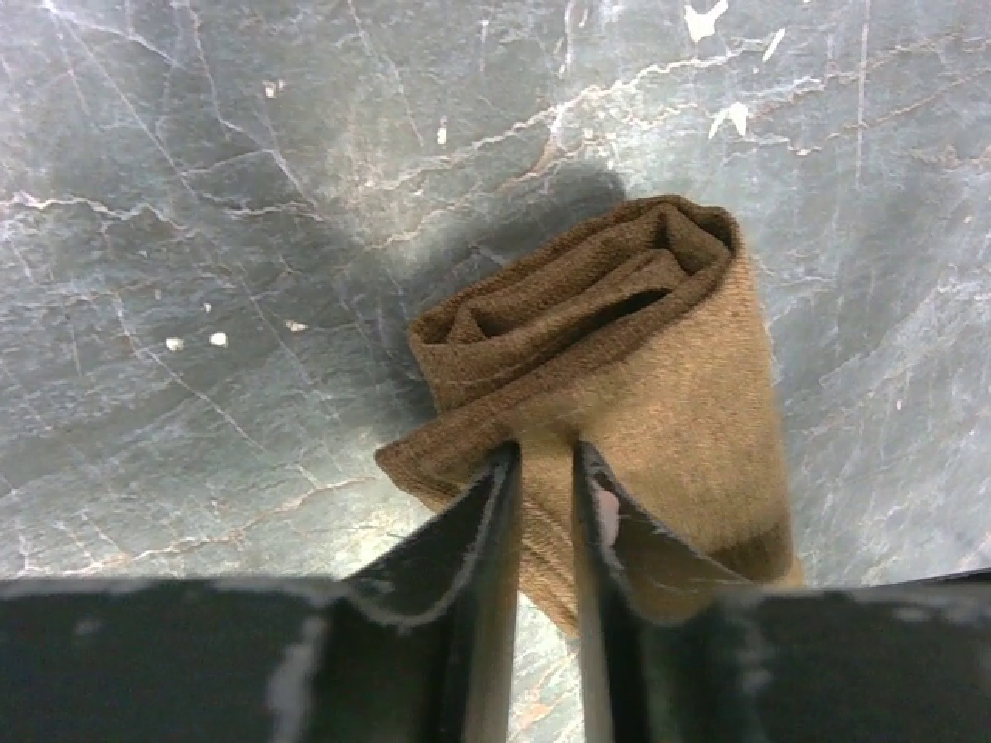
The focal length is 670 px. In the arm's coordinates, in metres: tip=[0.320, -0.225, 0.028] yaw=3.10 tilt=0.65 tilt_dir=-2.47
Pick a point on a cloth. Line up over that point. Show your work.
Cloth: pixel (598, 347)
Where the gripper would land: (543, 457)
Offset right in the image ≈ 0.010 m
Offset up in the image ≈ 0.027 m
Image right, in the arm's axes = (cos(yaw), sin(yaw)) = (cos(3.10), sin(3.10)) = (-0.999, 0.042)
Image up, in the arm's axes = (-sin(yaw), cos(yaw)) = (-0.042, -0.999)
Move = offset right × image right + offset up × image up = 0.010 × (-0.999, 0.042) + 0.027 × (-0.042, -0.999) = (-0.011, -0.027) m
Target = tip + move = (0.320, -0.225) + (-0.011, -0.027) = (0.309, -0.252) m
Length of the move = √((-0.011)² + (-0.027)²) = 0.029 m
Lined up already (within 0.02 m)? 0.029 ≥ 0.02, so no
